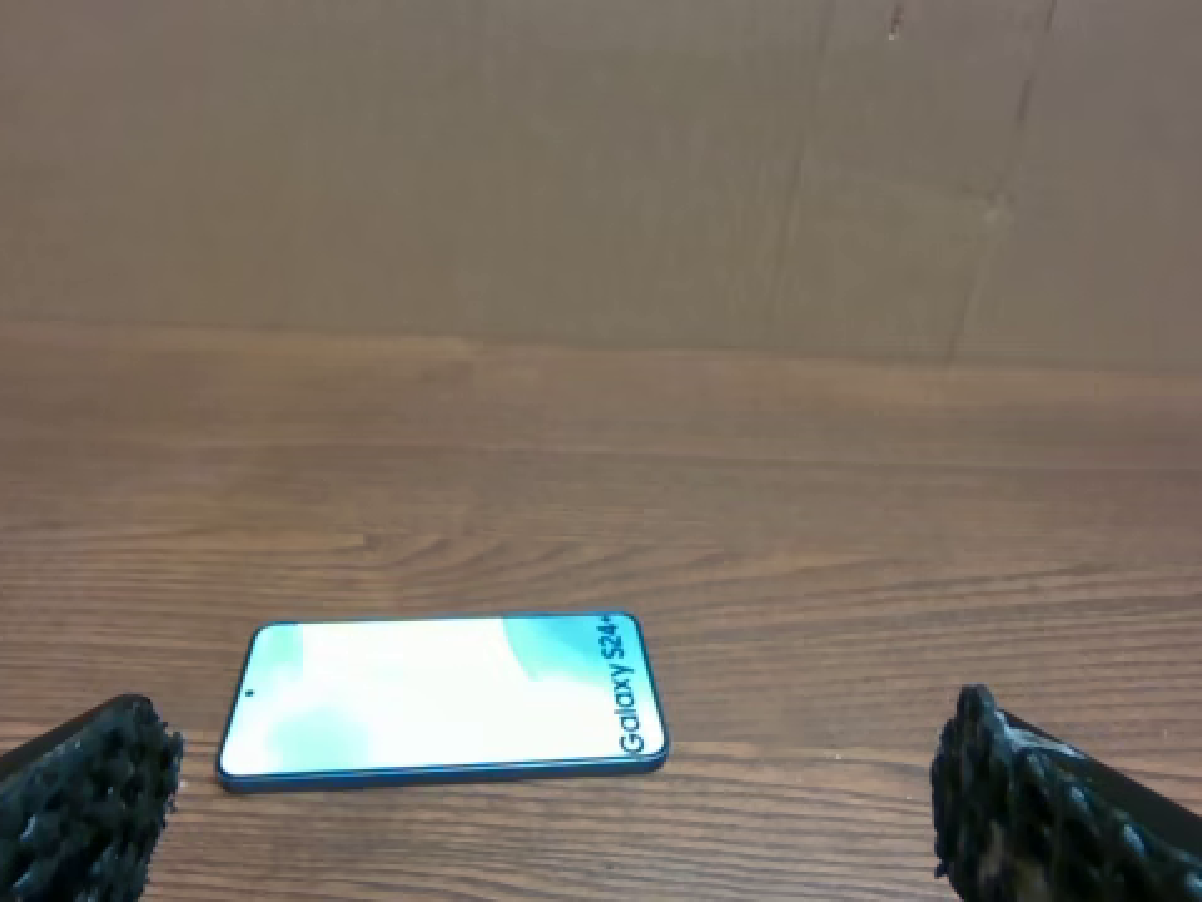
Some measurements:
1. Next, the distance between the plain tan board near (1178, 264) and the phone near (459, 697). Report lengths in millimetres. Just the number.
617
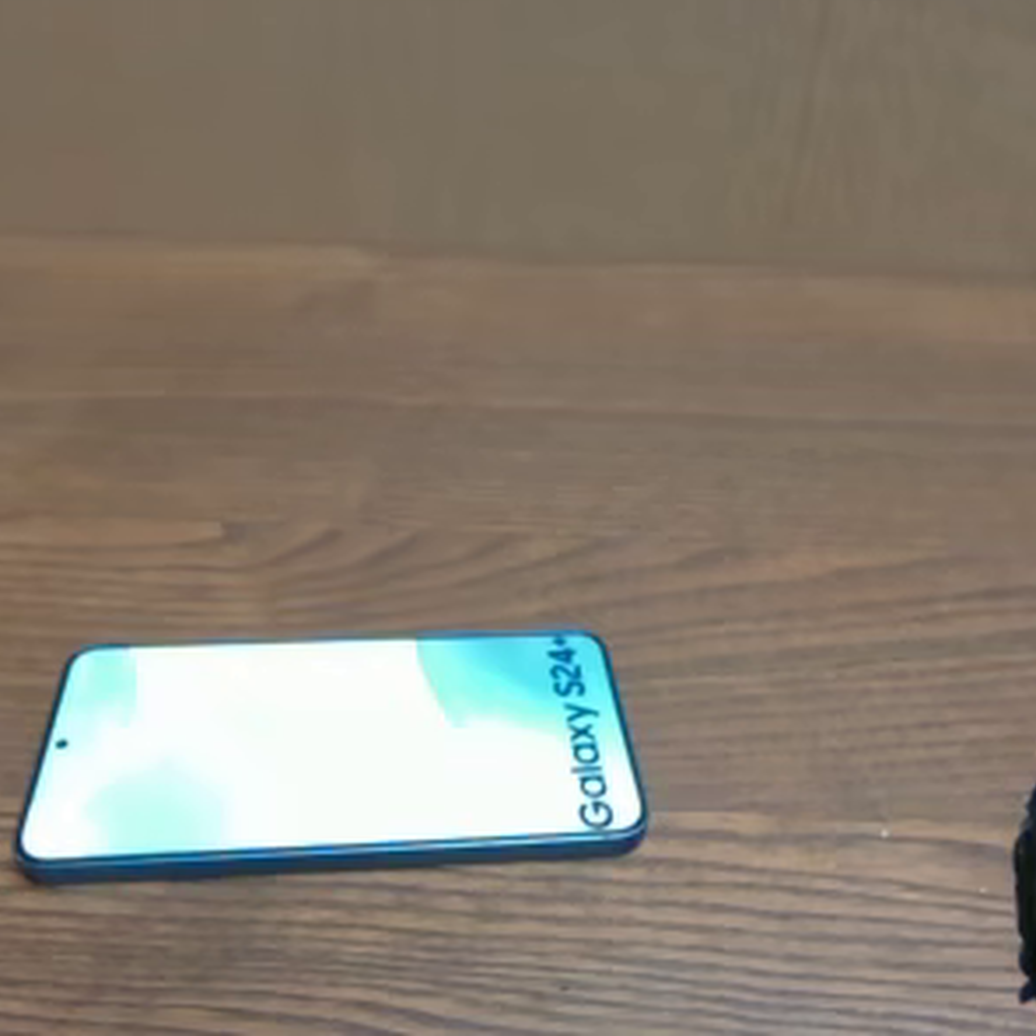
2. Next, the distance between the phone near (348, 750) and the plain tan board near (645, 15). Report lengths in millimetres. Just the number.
400
